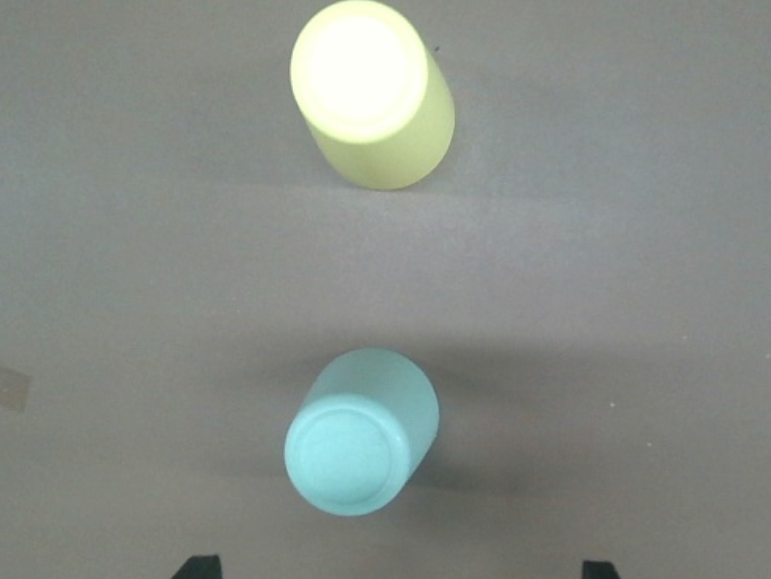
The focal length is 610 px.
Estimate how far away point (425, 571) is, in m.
0.362
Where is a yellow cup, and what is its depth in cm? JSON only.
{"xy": [372, 95], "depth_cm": 24.8}
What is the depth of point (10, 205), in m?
0.337
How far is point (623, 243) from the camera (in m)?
0.332
